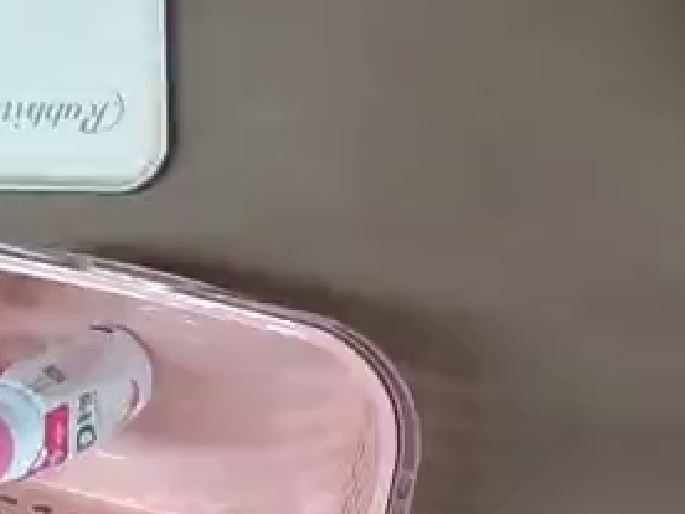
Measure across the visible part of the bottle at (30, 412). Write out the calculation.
Real span ≈ 5.4 cm
Endpoints: (6, 367), (59, 466)
Apparent span = √((59 - 6)² + (466 - 367)²) = 112 px
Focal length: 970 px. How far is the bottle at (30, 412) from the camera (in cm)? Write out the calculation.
Depth = focal length · real span / apparent span = 970 · 5.4 / 112 = 46.8 cm
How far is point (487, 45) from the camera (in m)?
0.59
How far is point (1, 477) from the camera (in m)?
0.43
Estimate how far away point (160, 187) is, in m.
0.60
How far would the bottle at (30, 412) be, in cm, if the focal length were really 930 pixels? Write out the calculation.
Depth = focal length · real span / apparent span = 930 · 5.4 / 112 = 44.8 cm
